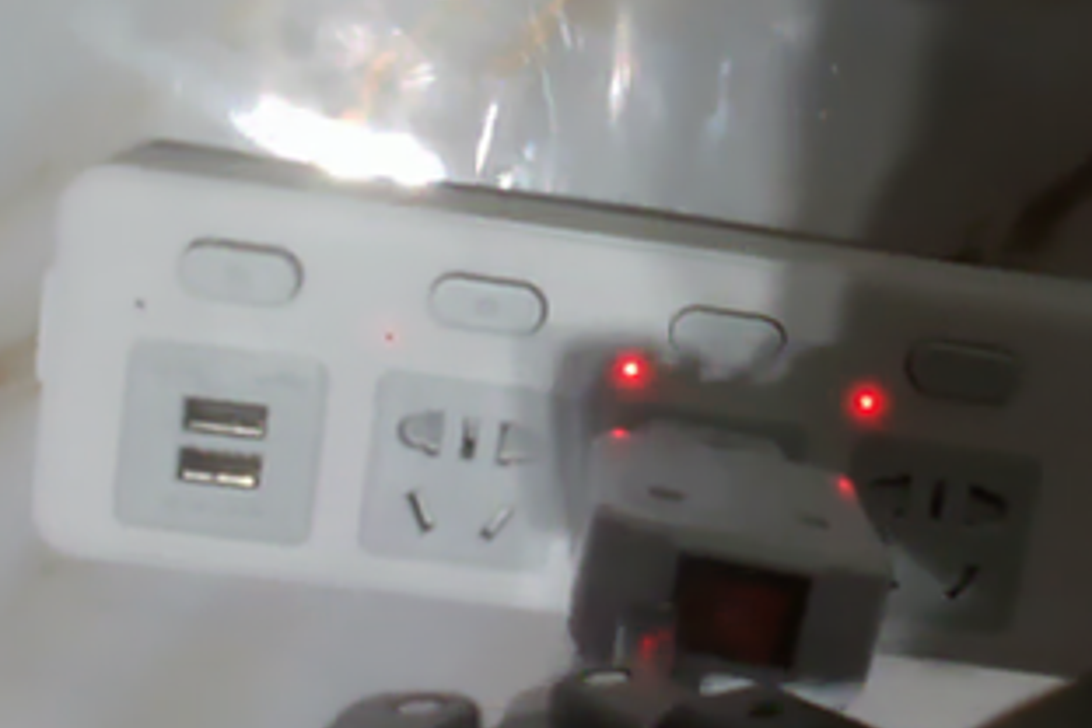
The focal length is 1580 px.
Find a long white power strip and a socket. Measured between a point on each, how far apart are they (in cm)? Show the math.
Long white power strip: pixel (344, 358), depth: about 27.0 cm
Socket: pixel (460, 488), depth: about 27.6 cm
Offset across the image: about 3.0 cm
Depth offset = 27.6 - 27.0 = 0.6 cm
Total distance = sqrt(offset across the image^2 + depth offset^2) = sqrt(3.0^2 + 0.6^2) = 3.1 cm
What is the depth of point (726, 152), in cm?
30.0
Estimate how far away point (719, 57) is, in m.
0.297
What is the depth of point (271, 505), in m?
0.274
